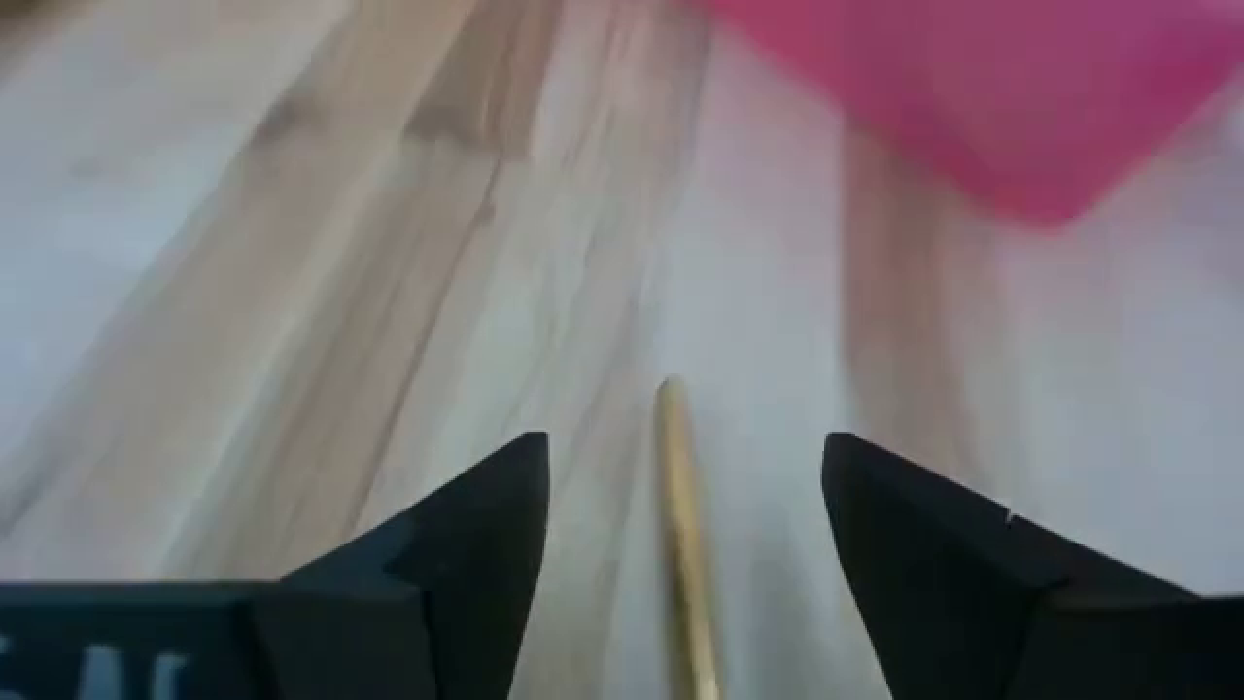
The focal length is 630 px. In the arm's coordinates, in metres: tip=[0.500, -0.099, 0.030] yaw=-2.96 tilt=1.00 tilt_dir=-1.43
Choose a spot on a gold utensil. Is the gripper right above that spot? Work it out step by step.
Gold utensil: pixel (683, 545)
Where the gripper would land: (674, 519)
Error right in the image ≈ 0.002 m
Error up in the image ≈ -0.005 m
Image right, in the arm's axes = (cos(yaw), sin(yaw)) = (cos(-2.96), sin(-2.96)) = (-0.984, -0.181)
Image up, in the arm's axes = (-sin(yaw), cos(yaw)) = (0.181, -0.984)
Move = error right * image right + error up * image up = 0.002 * (-0.984, -0.181) + (-0.005) * (0.181, -0.984) = (-0.003, 0.005) m
Target = tip + move = (0.500, -0.099) + (-0.003, 0.005) = (0.497, -0.094) m
Length of the move = sqrt((-0.003)^2 + 0.005^2) = 0.006 m
Lined up (within 0.02 m)? 0.006 < 0.02, so yes
